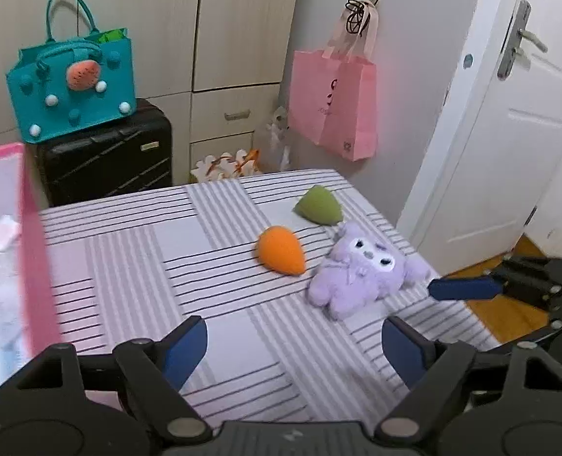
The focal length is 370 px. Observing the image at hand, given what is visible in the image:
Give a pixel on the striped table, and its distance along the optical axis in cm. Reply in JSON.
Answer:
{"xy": [131, 249], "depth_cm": 33.5}

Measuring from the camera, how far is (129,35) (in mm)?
816

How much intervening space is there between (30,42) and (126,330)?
0.832 meters

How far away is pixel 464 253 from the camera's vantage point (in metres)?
1.270

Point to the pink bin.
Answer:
(36, 249)

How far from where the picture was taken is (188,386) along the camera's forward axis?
0.788 ft

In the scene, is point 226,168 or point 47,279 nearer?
point 47,279

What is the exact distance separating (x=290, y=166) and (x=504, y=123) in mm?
723

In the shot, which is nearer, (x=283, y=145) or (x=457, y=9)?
(x=457, y=9)

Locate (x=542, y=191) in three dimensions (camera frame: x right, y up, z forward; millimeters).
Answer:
(1144, 168, 1293)

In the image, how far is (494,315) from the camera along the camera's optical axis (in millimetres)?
1219

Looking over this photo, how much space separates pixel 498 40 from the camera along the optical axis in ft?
2.134

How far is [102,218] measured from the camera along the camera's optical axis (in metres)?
0.358

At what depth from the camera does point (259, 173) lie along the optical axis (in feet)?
4.155

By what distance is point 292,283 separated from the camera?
33.7 cm

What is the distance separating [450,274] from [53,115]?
1.424 metres

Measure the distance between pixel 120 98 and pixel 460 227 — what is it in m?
1.081

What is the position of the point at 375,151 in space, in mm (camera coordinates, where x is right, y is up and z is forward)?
(249, 205, 931)

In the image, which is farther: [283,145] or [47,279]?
[283,145]
